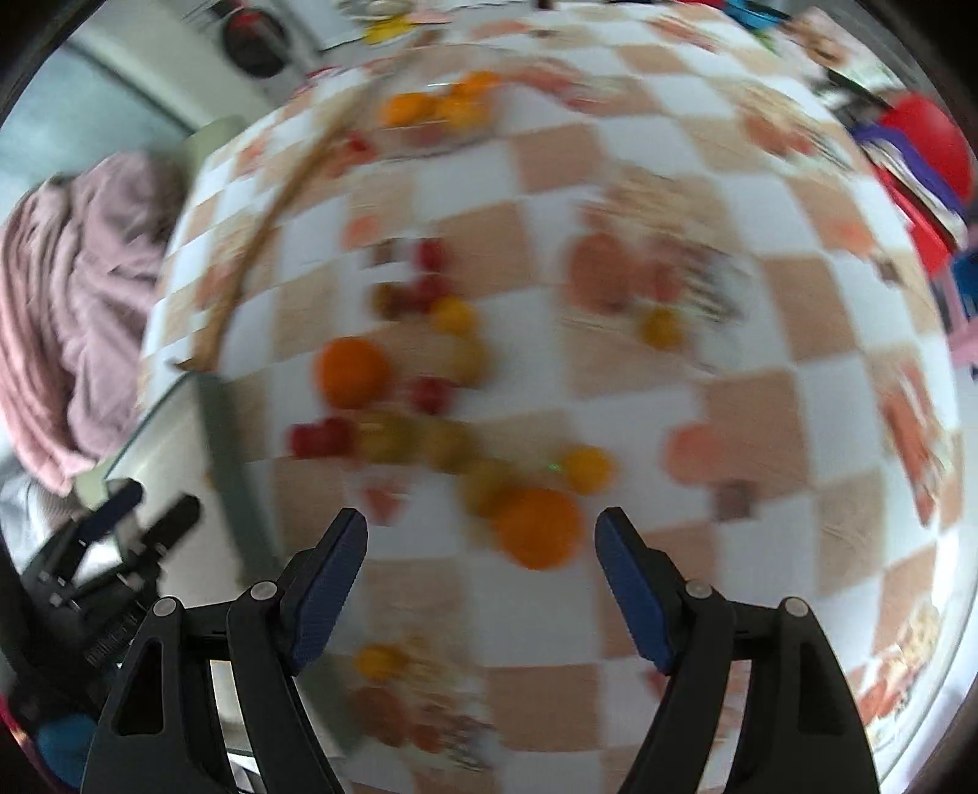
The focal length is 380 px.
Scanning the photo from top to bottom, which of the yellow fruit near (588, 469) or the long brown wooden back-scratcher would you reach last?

the yellow fruit

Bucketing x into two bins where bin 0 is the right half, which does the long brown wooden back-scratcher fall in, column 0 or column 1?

column 1

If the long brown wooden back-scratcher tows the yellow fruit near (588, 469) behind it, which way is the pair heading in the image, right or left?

left

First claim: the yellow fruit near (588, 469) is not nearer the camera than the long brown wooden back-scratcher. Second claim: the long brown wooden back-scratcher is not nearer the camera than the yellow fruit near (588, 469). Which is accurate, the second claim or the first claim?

the second claim

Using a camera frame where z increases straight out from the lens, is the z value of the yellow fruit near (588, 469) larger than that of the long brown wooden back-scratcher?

no

